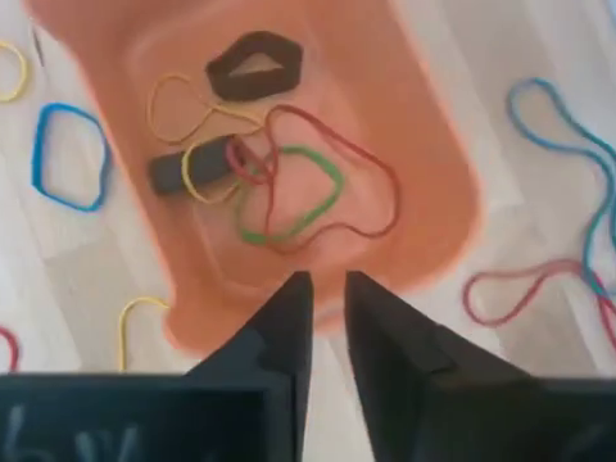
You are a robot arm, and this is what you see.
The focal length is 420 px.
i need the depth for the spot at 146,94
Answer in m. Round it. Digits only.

0.24

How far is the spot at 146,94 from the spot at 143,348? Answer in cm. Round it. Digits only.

15

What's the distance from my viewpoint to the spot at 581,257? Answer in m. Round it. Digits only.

0.26

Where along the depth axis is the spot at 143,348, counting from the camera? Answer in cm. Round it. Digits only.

24

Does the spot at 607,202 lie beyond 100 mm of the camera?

Yep.

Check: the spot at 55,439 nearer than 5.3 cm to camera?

Yep.

